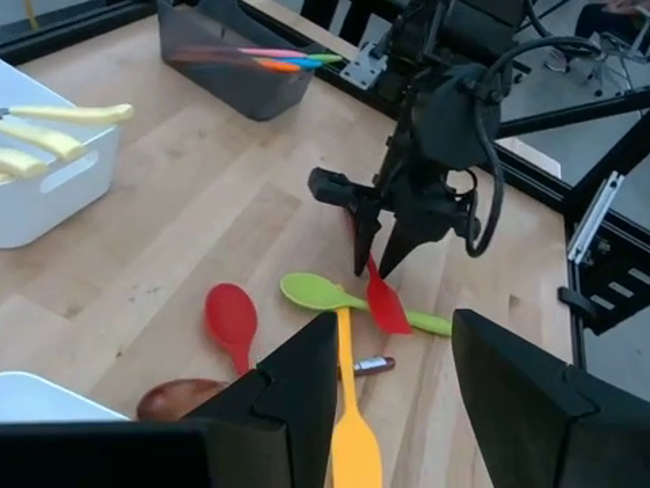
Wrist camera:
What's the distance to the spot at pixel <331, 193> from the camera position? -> 402 mm
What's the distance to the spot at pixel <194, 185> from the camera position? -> 476 mm
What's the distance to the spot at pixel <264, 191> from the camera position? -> 504 mm
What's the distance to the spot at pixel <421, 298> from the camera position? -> 477 mm
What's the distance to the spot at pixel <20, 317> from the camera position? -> 333 mm
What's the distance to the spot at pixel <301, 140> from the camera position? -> 589 mm
